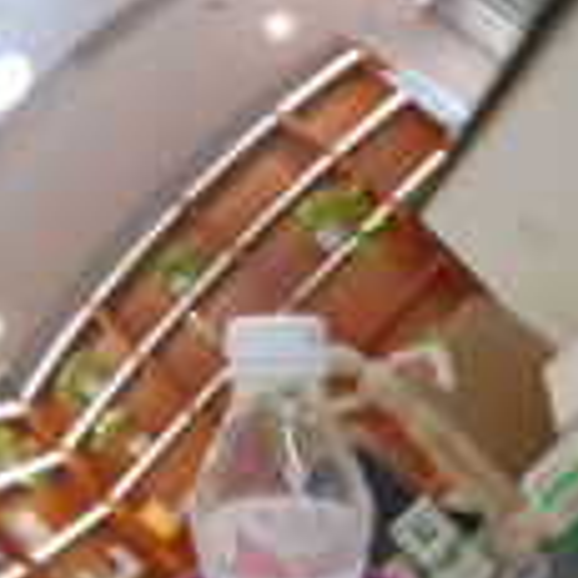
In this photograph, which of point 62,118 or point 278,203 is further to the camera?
point 278,203

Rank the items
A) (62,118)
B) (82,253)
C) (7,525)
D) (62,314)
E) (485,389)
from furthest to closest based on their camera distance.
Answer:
(62,314)
(82,253)
(7,525)
(62,118)
(485,389)

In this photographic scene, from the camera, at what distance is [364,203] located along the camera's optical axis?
2440 millimetres

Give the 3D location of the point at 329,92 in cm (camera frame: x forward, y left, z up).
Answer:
(272.2, -26.6, 133.2)

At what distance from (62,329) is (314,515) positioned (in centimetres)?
279.6

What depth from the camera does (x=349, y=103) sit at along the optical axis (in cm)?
270.0

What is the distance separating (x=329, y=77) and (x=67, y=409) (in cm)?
270.9

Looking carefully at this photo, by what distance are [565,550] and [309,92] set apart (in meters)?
2.724

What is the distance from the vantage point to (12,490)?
1.956 m

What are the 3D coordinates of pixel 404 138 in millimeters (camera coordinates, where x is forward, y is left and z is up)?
(2631, -722, 993)

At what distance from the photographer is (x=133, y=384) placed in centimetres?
253.6

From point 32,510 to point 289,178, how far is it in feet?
8.103

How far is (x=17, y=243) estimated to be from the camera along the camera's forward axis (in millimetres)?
1810

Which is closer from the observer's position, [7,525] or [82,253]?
[7,525]

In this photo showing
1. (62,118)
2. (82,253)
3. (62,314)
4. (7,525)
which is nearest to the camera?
(62,118)

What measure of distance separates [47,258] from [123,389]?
952mm

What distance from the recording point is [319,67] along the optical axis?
8.622ft

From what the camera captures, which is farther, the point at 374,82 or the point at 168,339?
the point at 374,82

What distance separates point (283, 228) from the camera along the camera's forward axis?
8.481 feet

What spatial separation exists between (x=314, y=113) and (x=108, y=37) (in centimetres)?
156.0

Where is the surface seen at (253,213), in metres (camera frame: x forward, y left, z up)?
(2.618, 0.205, 0.461)

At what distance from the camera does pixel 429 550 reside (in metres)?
0.384

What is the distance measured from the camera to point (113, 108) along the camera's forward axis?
1736 millimetres
